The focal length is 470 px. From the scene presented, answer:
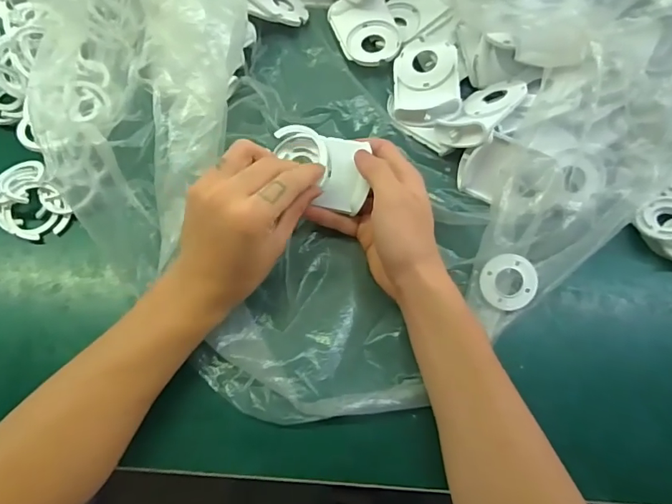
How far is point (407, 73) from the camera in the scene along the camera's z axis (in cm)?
43.5

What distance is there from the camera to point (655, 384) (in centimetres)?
38.3

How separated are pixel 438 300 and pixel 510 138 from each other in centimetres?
15.6

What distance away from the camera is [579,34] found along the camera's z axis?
14.53 inches

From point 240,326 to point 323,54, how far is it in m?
0.275

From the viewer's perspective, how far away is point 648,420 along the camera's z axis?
0.376 meters

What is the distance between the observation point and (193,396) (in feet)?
1.160

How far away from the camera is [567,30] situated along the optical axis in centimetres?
37.4

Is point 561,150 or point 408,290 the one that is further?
point 561,150

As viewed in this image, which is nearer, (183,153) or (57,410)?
(57,410)

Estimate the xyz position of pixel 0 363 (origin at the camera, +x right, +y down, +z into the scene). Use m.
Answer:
(-0.260, 0.087, 0.364)

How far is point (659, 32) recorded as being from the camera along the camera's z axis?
0.389 m

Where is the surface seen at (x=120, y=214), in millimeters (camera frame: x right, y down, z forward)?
(-173, -30, 379)

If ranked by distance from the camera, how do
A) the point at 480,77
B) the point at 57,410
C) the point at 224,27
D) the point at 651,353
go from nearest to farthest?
the point at 57,410, the point at 224,27, the point at 651,353, the point at 480,77

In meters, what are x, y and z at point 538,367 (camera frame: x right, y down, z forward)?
(0.162, 0.092, 0.376)

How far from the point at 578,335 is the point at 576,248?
0.236ft

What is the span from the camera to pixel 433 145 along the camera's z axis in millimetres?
427

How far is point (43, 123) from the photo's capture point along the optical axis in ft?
1.271

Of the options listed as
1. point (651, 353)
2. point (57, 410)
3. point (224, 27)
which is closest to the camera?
point (57, 410)

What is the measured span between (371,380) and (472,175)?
0.197m

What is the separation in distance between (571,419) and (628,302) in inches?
4.29

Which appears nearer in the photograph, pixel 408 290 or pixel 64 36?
pixel 408 290

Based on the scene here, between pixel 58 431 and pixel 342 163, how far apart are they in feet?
0.880
